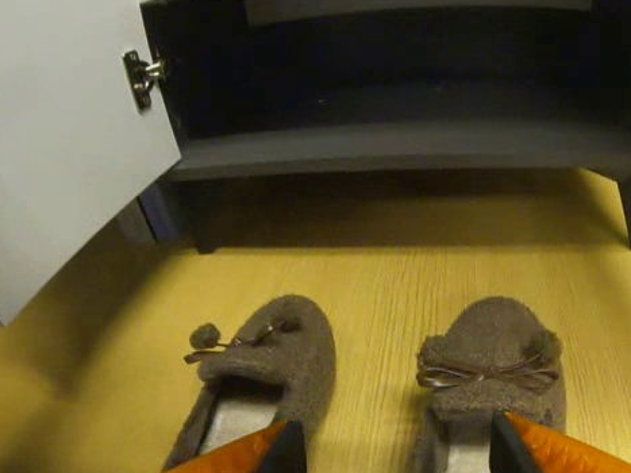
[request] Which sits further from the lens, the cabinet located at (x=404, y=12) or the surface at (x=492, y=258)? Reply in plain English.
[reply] The cabinet located at (x=404, y=12) is further away.
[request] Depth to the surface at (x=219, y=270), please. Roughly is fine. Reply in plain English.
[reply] Approximately 18 inches.
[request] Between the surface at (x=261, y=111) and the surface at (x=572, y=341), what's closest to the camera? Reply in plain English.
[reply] Pretty sure it's the surface at (x=572, y=341).
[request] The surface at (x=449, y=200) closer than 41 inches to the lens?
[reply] Yes
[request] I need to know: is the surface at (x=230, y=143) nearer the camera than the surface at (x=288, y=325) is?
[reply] No
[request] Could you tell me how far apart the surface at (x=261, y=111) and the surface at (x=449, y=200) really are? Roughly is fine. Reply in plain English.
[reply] roughly 10 inches
